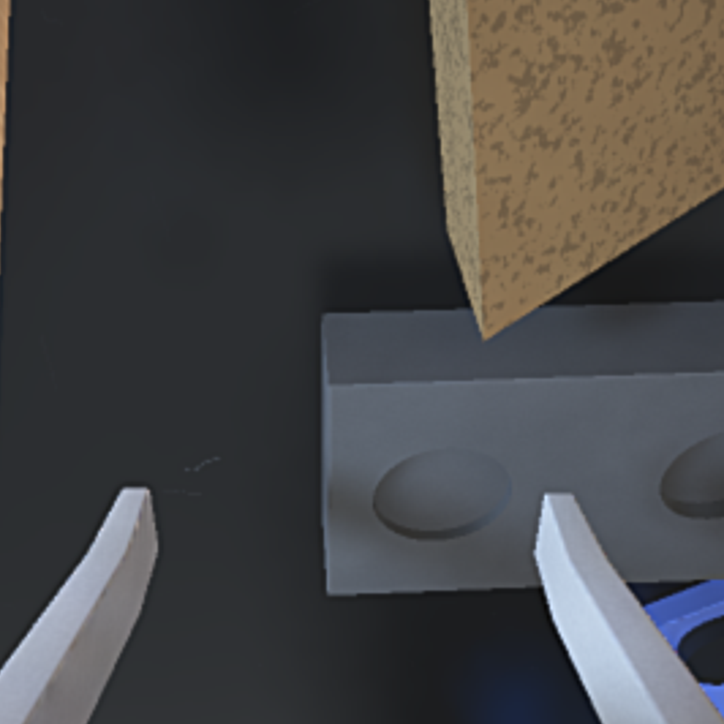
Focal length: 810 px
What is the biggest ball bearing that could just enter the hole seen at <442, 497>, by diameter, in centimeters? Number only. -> 3
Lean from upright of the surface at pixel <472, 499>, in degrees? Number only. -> 90
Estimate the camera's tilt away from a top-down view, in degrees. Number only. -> 40
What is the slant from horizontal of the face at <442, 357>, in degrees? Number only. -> 90
